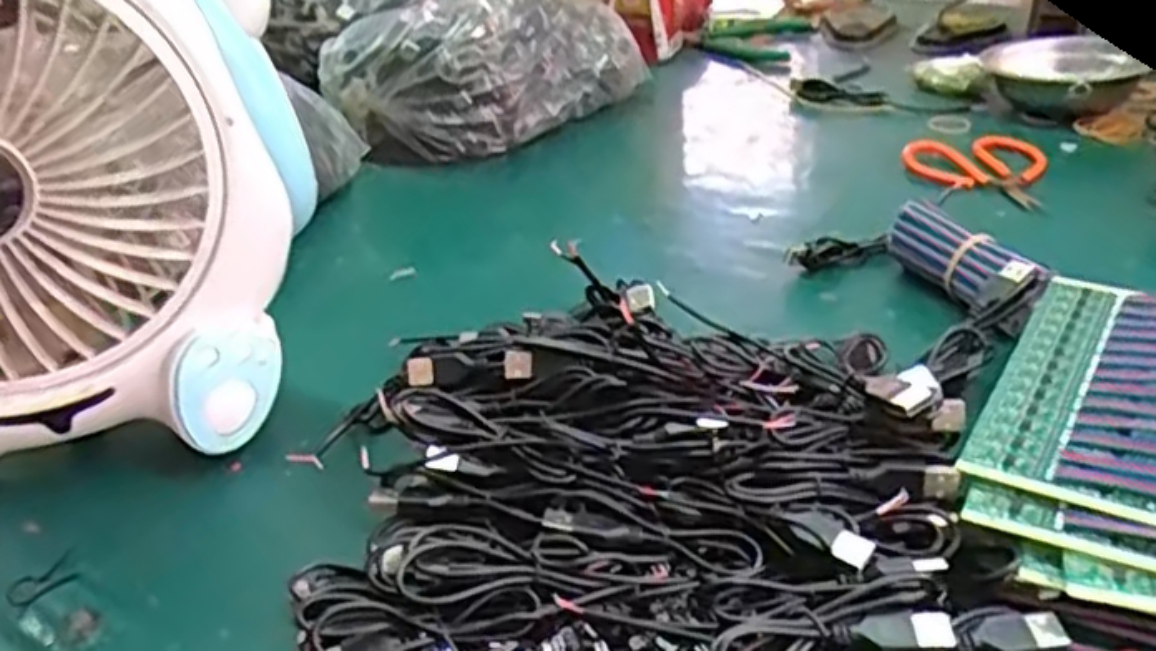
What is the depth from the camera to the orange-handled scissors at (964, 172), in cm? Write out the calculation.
Edge pixels: (904, 146), (1041, 178)
Real size parallel to the image plane ≈ 9.7 cm
Apparent size = √((1041 − 904)² + (178 − 146)²) = 141 px
Focal length ≈ 1010 px
Depth = focal length × real size / apparent size = 1010 × 9.7 / 141 = 69.5 cm
